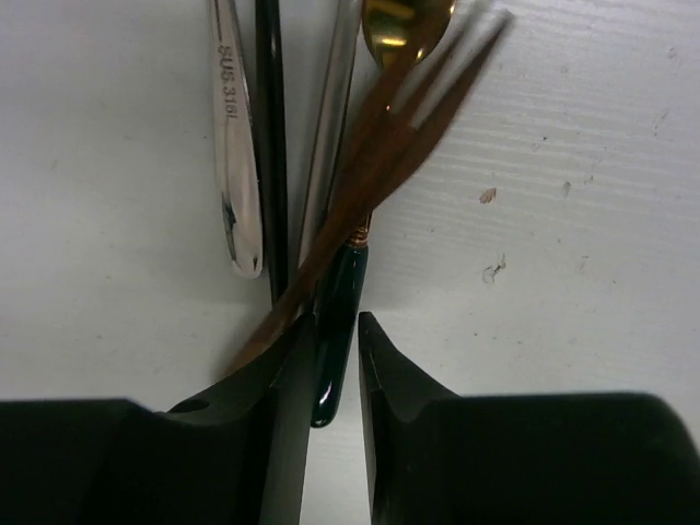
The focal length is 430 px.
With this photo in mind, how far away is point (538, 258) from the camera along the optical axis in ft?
0.484

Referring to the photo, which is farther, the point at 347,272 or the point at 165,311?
the point at 165,311

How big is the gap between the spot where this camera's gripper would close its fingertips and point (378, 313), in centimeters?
1.8

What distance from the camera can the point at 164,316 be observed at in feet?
0.530

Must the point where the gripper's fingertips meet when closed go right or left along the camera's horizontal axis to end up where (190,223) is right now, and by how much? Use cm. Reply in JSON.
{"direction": "left", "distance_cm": 4.8}

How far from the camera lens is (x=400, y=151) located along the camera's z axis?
0.406 ft

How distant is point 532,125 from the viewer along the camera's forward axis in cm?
12.7

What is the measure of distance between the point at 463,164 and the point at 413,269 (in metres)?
0.039

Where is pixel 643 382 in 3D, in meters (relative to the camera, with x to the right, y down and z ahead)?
(0.118, 0.047, 0.173)

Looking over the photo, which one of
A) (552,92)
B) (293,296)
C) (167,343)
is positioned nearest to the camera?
(552,92)

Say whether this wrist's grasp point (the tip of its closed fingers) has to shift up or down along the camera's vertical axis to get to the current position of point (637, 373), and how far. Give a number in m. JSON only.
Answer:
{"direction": "down", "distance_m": 0.024}

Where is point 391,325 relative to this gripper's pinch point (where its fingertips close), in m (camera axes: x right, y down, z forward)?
(0.020, 0.003, 0.012)

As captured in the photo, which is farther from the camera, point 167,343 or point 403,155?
point 167,343

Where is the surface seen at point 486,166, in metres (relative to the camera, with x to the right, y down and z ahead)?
(0.041, -0.030, 0.133)

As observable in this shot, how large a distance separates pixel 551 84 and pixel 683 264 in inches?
3.20

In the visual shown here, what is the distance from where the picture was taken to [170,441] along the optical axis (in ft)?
0.128

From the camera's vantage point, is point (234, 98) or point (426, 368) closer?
point (234, 98)

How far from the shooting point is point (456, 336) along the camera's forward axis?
0.163 m

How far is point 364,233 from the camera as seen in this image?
135 millimetres

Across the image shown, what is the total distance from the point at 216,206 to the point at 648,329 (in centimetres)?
16.3

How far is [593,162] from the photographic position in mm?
132

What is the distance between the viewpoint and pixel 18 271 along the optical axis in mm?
153

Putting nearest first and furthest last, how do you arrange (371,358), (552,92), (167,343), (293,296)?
(371,358) < (552,92) < (293,296) < (167,343)

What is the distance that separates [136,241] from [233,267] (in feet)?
0.113

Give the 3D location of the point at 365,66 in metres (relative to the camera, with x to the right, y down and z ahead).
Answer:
(0.004, -0.053, 0.115)

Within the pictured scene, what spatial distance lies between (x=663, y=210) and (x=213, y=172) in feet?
0.475

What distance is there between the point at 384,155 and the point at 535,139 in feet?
0.153
